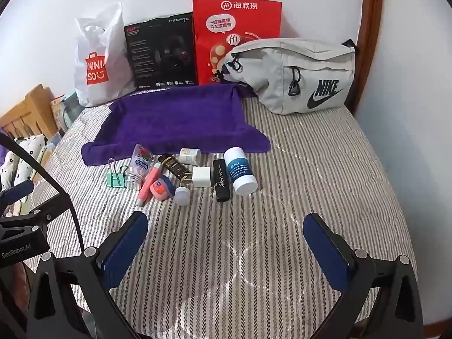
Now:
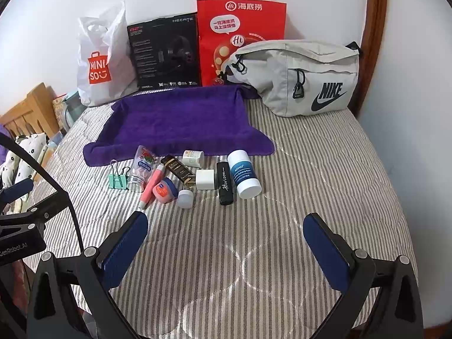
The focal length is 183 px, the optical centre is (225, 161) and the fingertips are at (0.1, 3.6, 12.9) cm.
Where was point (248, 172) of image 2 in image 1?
[244, 168]
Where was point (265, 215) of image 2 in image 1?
[262, 212]
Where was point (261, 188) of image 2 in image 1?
[257, 185]
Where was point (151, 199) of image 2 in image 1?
[148, 197]
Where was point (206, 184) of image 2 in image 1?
[203, 182]
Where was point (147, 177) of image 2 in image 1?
[144, 175]
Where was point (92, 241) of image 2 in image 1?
[90, 240]
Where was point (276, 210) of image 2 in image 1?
[273, 206]
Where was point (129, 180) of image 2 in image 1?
[127, 178]
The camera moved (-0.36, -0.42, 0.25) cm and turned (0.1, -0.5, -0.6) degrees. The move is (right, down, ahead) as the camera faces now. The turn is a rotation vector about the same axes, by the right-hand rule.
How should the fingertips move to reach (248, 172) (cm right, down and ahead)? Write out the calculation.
In image 1: (244, 168)
Lens distortion: small
Corrected for the turn = (244, 168) rotated by (-0.1, 0.5, 0.6) degrees = (246, 169)
Disparity in y = 169 - 172 = -3 px, too small to triangulate
Estimated depth: about 27.2 cm
Right of the camera = (x - centre x) * depth / focal length = (248 - 225) * 27.2 / 183 = 3.4 cm
Down from the camera = (y - centre y) * depth / focal length = (172 - 161) * 27.2 / 183 = 1.6 cm
From the fingertips = (right, down, depth) - fingertips = (3.4, 1.6, 27.2) - (0.1, 3.6, 12.9) = (3.3, -2.0, 14.3) cm
If I closed now, would that point be between the fingertips? no
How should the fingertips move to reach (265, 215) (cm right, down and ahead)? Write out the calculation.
In image 1: (262, 212)
Lens distortion: small
Corrected for the turn = (262, 212) rotated by (-0.1, 0.5, 0.6) degrees = (263, 213)
Disparity in x = 263 - 265 = -2 px, too small to triangulate
Estimated depth: about 26.0 cm
Right of the camera: about 6.0 cm
Down from the camera: about 8.1 cm
From the fingertips = (right, down, depth) - fingertips = (6.0, 8.1, 26.0) - (0.1, 3.6, 12.9) = (5.9, 4.5, 13.1) cm
If I closed now, would that point be between the fingertips? no
